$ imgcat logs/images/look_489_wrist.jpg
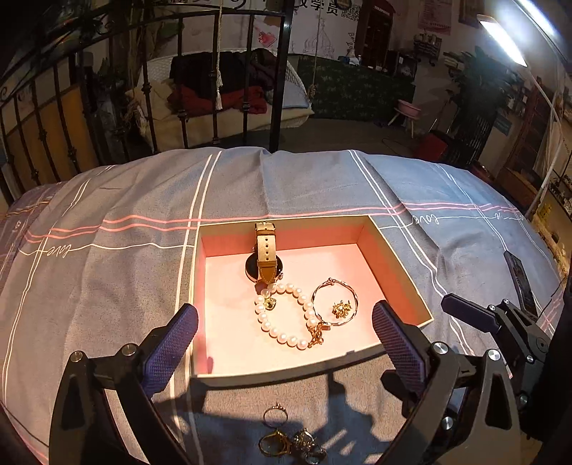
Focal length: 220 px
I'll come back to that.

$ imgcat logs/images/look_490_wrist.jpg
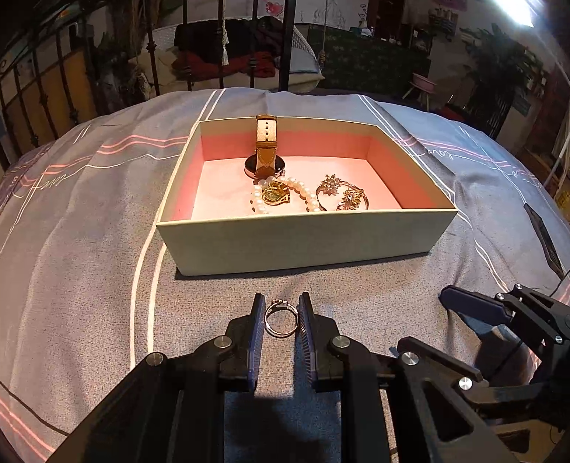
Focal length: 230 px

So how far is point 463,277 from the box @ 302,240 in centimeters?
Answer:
14.4 cm
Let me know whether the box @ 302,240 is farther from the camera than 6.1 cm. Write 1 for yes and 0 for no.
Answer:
1
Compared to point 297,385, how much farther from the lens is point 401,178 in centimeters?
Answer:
9.8 cm
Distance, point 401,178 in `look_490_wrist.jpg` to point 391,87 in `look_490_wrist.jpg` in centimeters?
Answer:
288.8 cm
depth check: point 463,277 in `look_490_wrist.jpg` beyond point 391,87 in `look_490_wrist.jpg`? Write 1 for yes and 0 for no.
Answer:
0
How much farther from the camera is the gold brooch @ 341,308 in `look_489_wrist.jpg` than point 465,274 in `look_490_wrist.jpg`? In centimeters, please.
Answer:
6.7 cm
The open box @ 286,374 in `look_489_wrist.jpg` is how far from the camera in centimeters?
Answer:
14.1 cm
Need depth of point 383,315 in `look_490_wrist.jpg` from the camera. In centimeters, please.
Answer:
12.8 cm
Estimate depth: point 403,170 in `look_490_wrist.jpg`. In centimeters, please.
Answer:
19.2 cm
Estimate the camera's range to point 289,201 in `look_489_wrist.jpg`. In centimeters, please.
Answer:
32.3 cm
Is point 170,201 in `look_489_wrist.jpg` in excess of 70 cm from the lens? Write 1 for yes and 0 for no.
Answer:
0
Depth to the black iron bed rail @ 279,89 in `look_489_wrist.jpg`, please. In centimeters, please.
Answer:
65.8 cm
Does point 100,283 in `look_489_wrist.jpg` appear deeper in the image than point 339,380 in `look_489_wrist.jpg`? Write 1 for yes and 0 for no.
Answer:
1
